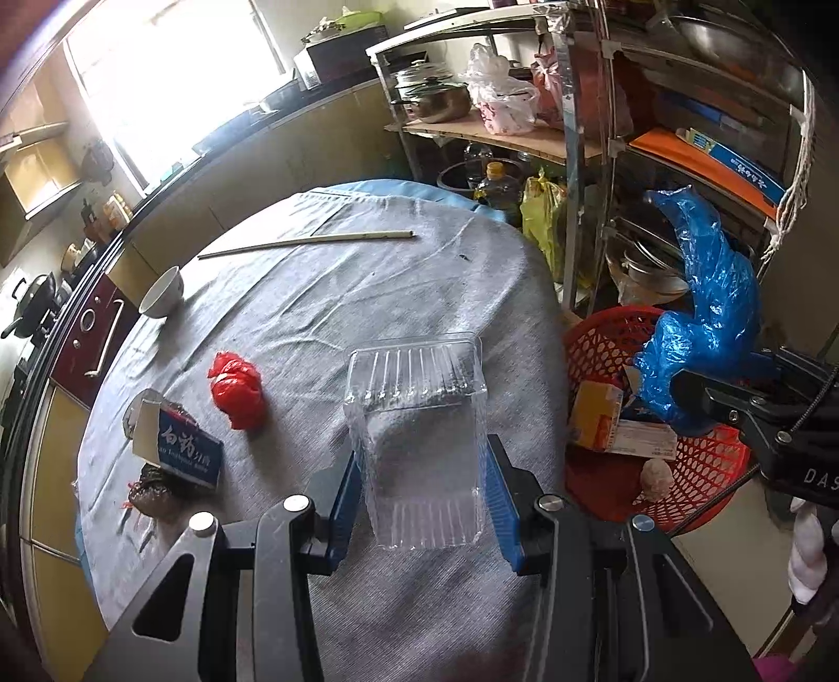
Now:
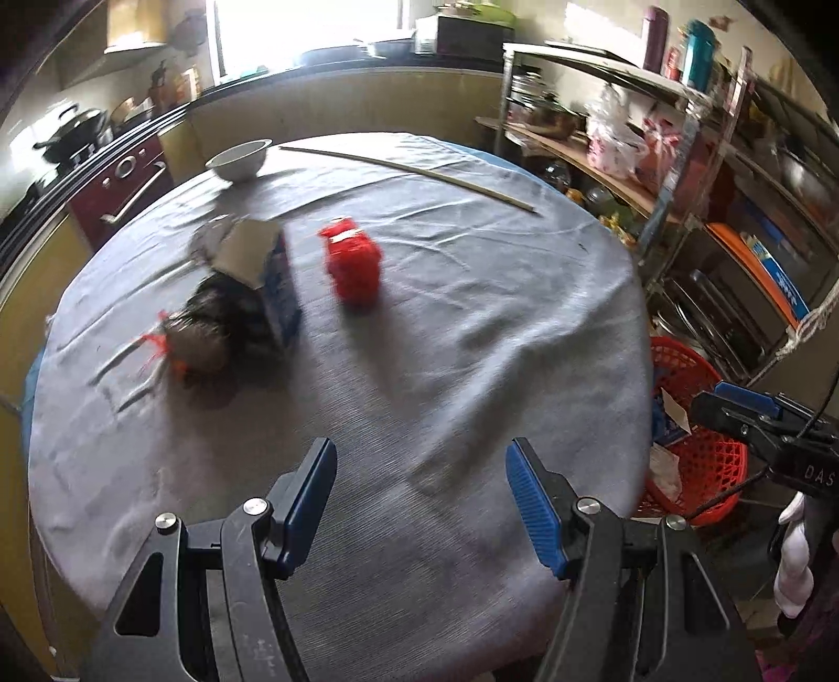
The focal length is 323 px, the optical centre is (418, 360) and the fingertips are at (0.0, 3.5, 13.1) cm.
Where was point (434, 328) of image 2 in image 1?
[312, 431]
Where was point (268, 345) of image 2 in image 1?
[202, 487]
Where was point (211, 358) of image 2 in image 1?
[168, 510]
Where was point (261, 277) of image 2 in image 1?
[159, 456]
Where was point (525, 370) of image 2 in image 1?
[391, 453]
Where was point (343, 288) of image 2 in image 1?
[236, 421]
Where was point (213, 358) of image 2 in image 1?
[169, 510]
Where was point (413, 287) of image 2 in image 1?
[294, 393]
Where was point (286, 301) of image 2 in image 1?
[197, 452]
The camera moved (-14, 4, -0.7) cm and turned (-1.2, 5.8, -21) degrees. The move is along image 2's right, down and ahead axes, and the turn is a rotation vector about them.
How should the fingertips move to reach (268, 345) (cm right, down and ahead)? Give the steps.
In image 1: (202, 487)
Lens distortion: too large to triangulate
Depth: about 22.0 cm
Right of the camera: about -11.1 cm
Down from the camera: about -1.1 cm
From the fingertips = (right, down, depth) - fingertips = (-11.1, -1.1, 22.0) - (0.0, 3.5, 13.1) = (-11.1, -4.6, 8.9) cm
Between the fingers? no
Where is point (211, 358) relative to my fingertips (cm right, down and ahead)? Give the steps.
In image 1: (168, 510)
Lens distortion: too large to triangulate
Depth: about 18.8 cm
Right of the camera: about -14.2 cm
Down from the camera: about -0.2 cm
From the fingertips = (right, down, depth) - fingertips = (-14.2, -0.2, 18.8) - (0.0, 3.5, 13.1) = (-14.2, -3.7, 5.7) cm
Between the fingers? no
